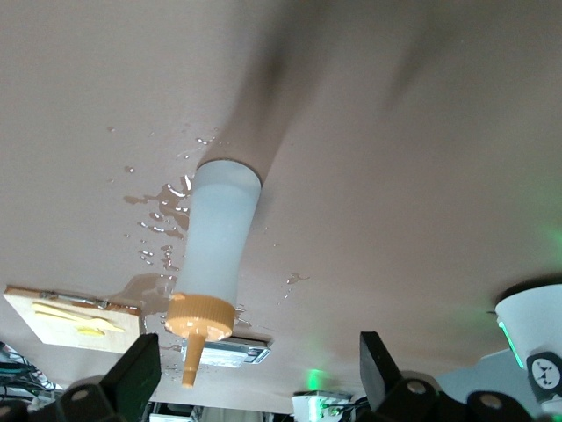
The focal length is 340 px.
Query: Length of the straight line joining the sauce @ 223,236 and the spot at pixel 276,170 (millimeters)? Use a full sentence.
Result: The distance of the sauce @ 223,236 from the spot at pixel 276,170 is about 93mm.
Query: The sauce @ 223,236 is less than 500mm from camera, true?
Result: Yes.
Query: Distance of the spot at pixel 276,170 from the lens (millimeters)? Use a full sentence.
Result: The estimated depth of the spot at pixel 276,170 from the camera is 347mm.
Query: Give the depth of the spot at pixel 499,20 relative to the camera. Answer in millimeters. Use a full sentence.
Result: Looking through the camera, the spot at pixel 499,20 is about 223mm away.
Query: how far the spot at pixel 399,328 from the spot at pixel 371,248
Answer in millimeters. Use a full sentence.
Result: A string stretched from the spot at pixel 399,328 to the spot at pixel 371,248 would measure 330mm.
